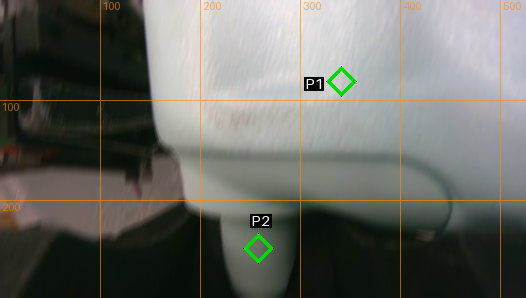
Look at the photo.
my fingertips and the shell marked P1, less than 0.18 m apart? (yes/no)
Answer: yes
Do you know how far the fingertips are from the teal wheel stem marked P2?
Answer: My estimate: 0.069 m.
